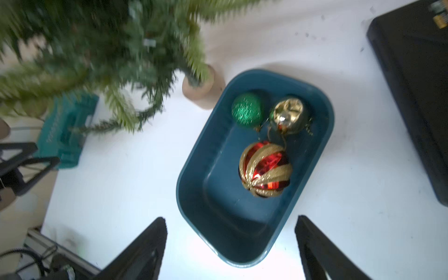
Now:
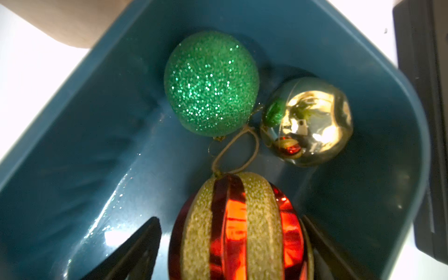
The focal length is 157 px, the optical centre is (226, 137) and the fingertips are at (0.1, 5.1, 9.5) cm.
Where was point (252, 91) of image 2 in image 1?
[258, 107]
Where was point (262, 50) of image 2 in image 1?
[264, 91]
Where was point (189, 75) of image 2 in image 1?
[237, 107]
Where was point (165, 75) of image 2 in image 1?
[231, 110]
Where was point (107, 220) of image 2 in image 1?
[217, 164]
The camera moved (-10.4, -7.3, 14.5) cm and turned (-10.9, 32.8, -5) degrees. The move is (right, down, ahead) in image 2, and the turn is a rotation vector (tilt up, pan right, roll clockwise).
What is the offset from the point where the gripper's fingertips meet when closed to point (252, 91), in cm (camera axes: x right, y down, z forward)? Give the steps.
Match in image 1: (258, 107)
Lens distortion: small
Corrected for the turn = (258, 107) rotated by (10.9, -32.8, 5) degrees = (168, 70)
Parallax in x = 168 - 252 = -84 px
Pixels from centre = 168 - 226 = -58 px
Depth = (focal length * move right - pixels from centre * move ahead) / parallax = (157 * (-10.4) - (-58) * 14.5) / (-84) = (-1632.8 - (-841)) / (-84) = -791.8 / (-84) = 9.4 cm
Right of the camera ~ 1.5 cm
Down from the camera ~ -2.6 cm
Offset = (right, down, depth) - fingertips = (1.5, -2.6, 9.4) - (0.1, 5.1, 9.5) = (1.4, -7.7, -0.1) cm
Would the fingertips close on that exact spot? no
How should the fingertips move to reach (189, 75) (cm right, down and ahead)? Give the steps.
Match in image 1: (237, 107)
Lens distortion: small
Corrected for the turn = (237, 107) rotated by (10.9, -32.8, 5) degrees = (142, 64)
Parallax in x = 142 - 189 = -47 px
Pixels from centre = 142 - 226 = -84 px
Depth = (focal length * move right - pixels from centre * move ahead) / parallax = (157 * (-10.4) - (-84) * 14.5) / (-47) = (-1632.8 - (-1218)) / (-47) = -414.8 / (-47) = 8.8 cm
Right of the camera ~ -2.1 cm
Down from the camera ~ -3.2 cm
Offset = (right, down, depth) - fingertips = (-2.1, -3.2, 8.8) - (0.1, 5.1, 9.5) = (-2.2, -8.3, -0.7) cm
Would the fingertips close on that exact spot? no
